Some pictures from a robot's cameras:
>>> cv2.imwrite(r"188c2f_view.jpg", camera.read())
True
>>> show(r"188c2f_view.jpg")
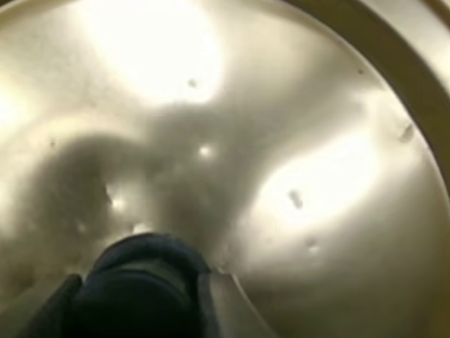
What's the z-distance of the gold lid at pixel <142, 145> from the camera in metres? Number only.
0.144
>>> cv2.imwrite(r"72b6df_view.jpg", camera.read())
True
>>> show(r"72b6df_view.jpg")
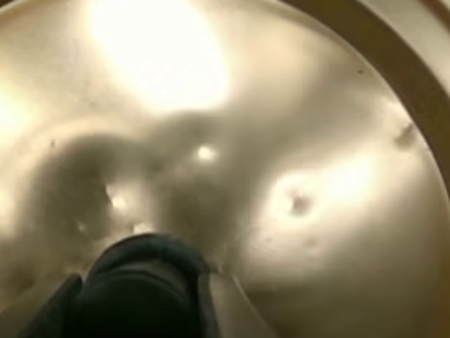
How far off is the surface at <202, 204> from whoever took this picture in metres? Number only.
0.147
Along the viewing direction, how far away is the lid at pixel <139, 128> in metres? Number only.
0.146
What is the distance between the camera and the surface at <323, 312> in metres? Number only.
0.148
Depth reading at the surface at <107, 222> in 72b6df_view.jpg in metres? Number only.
0.145
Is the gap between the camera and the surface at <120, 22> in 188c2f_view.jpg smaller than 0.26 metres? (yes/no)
yes
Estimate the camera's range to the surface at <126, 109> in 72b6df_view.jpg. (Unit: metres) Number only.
0.145
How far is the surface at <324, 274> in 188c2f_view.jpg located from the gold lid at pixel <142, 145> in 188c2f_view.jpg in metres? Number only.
0.051
